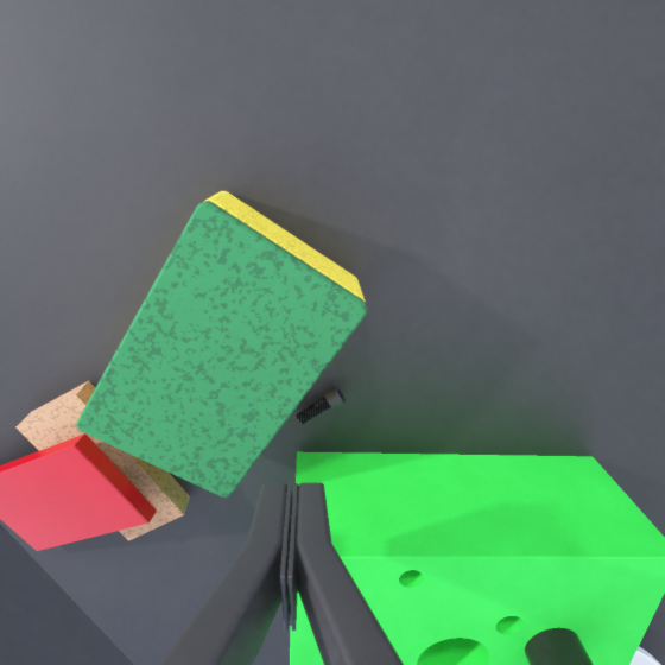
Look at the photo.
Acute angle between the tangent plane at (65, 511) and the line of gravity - 75°
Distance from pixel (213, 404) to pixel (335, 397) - 2.3 in
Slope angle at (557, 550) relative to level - 89°
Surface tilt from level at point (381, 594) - 0°
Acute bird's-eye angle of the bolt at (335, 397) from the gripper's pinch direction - 34°
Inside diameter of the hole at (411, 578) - 0.4 in
